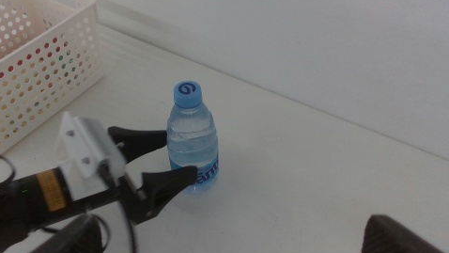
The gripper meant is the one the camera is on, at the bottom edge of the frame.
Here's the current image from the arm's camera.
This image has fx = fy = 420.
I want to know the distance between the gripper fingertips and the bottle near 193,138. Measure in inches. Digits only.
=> 15.0
